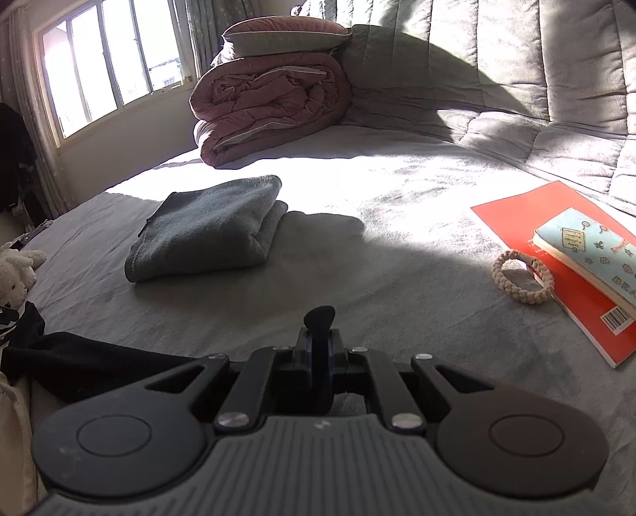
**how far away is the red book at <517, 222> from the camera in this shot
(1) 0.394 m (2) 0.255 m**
2

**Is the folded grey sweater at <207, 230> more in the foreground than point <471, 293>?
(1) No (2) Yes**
1

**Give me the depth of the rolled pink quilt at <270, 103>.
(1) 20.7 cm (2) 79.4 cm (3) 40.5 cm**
2

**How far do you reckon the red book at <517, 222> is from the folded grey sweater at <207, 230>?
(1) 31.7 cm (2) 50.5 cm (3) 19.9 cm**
1

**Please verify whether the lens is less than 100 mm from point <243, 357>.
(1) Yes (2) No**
2

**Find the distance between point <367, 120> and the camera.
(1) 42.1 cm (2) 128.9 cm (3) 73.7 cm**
3

